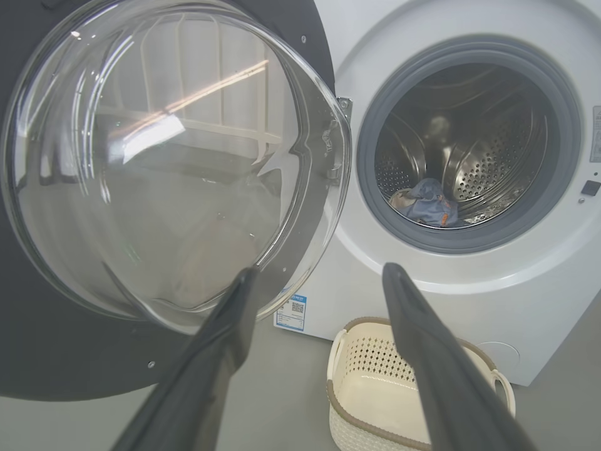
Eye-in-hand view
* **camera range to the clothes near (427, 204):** 58.6 centimeters
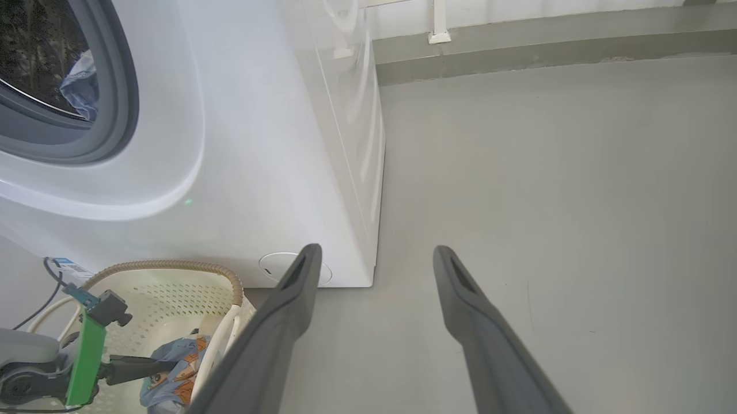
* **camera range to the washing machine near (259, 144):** 23.3 centimeters
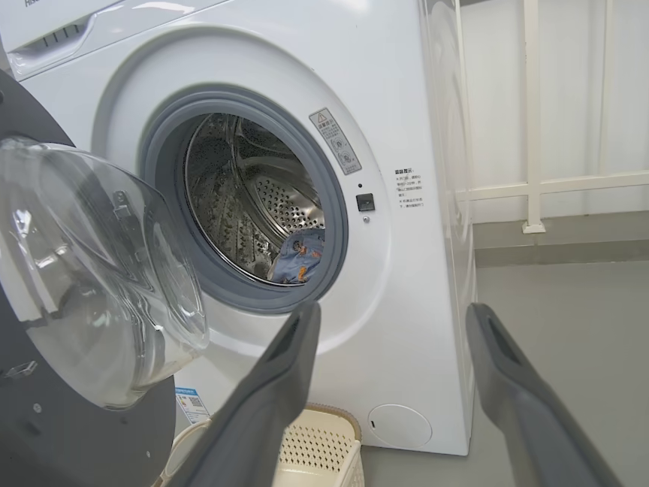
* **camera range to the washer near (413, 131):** 37.9 centimeters
